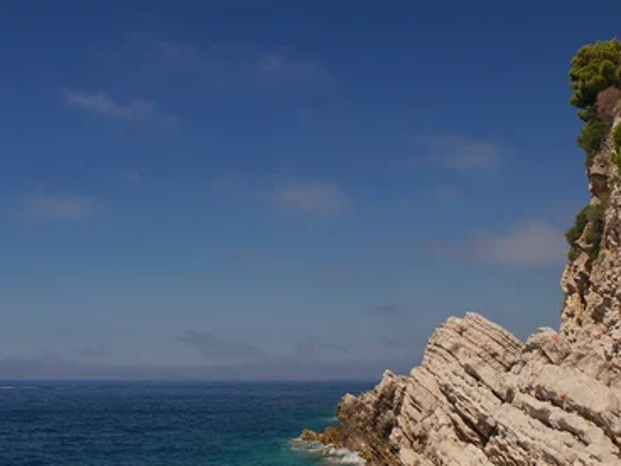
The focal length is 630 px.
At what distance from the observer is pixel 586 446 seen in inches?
802

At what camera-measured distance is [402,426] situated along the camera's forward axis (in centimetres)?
4297

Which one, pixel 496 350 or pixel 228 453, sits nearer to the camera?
pixel 496 350

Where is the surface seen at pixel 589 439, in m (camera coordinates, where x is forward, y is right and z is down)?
(20.45, 8.87, 6.62)

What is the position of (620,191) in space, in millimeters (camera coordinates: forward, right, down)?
(38504, 17984, -2331)

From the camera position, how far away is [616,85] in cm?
4403

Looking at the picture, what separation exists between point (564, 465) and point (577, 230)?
3248 cm

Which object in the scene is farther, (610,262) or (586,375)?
(610,262)

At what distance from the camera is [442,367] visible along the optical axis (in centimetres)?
3893

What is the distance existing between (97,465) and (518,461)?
174 feet

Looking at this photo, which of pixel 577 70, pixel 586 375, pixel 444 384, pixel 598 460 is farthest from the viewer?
pixel 577 70

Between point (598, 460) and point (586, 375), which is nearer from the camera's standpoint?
point (598, 460)

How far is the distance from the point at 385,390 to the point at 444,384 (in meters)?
35.4

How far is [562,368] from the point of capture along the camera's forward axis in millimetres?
24672

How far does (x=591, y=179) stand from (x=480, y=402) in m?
24.7

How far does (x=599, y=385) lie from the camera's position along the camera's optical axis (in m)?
22.4

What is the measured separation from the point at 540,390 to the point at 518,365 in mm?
8831

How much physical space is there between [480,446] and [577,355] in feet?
19.3

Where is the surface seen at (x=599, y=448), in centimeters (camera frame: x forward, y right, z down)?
(1985, 893, 669)

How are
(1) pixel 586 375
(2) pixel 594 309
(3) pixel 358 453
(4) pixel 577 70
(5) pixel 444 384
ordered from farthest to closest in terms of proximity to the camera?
(3) pixel 358 453, (4) pixel 577 70, (2) pixel 594 309, (5) pixel 444 384, (1) pixel 586 375

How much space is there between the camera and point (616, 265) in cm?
3750

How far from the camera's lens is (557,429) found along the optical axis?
22183mm

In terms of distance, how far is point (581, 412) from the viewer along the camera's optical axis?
860 inches
